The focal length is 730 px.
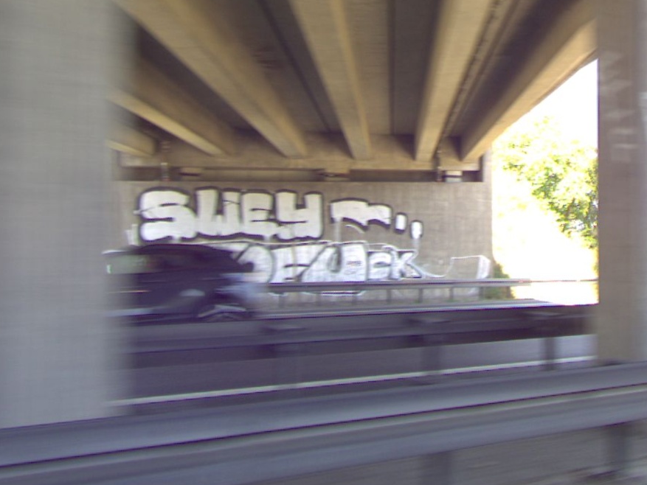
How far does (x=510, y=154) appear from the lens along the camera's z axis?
4990 centimetres

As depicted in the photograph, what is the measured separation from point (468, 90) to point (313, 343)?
58.8ft

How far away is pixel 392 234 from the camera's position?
2898 centimetres

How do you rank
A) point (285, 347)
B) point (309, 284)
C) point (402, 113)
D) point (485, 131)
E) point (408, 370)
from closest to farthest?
point (285, 347)
point (408, 370)
point (309, 284)
point (485, 131)
point (402, 113)

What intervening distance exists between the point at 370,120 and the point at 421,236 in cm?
531

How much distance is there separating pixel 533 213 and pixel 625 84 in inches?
1429

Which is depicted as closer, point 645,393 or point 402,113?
point 645,393

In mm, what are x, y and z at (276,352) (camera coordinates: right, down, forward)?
(-344, 815, 5680)

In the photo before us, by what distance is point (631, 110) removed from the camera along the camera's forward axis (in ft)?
16.9

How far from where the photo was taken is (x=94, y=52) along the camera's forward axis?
3.97m

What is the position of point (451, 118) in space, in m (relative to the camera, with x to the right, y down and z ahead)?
(4.93, -4.56, 27.28)

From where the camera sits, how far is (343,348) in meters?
6.29

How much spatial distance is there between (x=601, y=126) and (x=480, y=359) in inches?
174

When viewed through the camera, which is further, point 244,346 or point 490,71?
point 490,71

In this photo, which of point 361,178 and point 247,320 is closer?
point 247,320

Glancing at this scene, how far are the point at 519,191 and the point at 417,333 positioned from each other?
34929 millimetres

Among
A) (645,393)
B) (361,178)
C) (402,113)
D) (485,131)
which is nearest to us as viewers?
(645,393)

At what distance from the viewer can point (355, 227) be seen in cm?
2820

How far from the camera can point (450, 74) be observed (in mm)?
16199

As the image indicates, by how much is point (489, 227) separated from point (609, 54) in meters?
26.3

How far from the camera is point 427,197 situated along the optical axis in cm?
2956

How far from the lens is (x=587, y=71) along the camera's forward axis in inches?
218

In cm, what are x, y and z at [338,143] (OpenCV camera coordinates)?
(67, -371, 2828)
